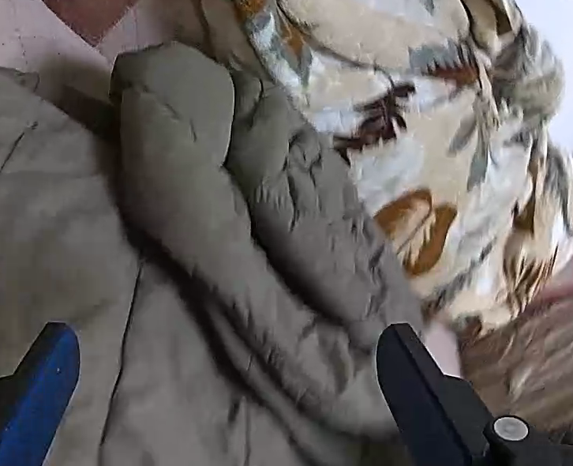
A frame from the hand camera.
farthest of the spot at 296,386 and the spot at 398,19: spot at 398,19
more distant: the spot at 196,428 or the spot at 200,179: spot at 200,179
distance the spot at 556,200 to the spot at 200,179 (millimeters): 754
depth order the spot at 98,347 vs the spot at 556,200 - farther: spot at 556,200
the spot at 431,188 distance to camera (millimeters): 528
